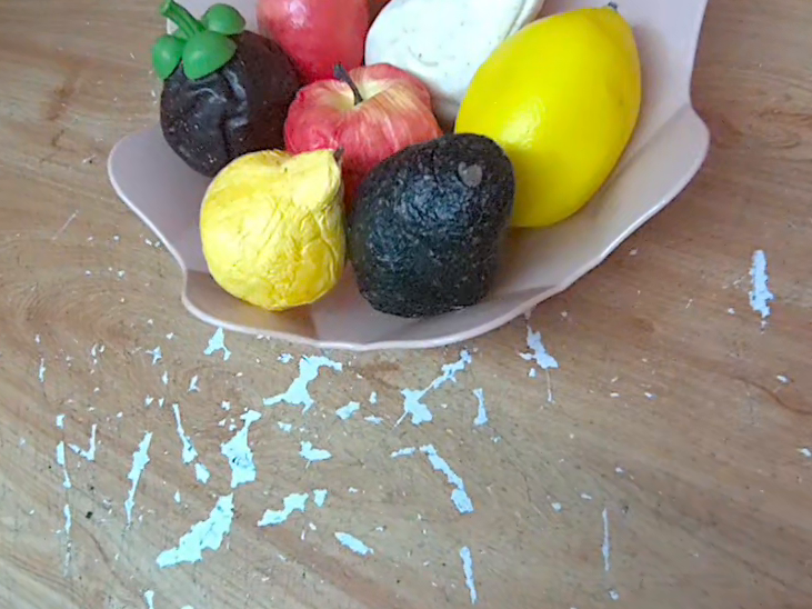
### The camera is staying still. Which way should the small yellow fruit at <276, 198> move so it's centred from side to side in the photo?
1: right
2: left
1

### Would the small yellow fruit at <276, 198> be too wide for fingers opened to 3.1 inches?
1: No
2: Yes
1

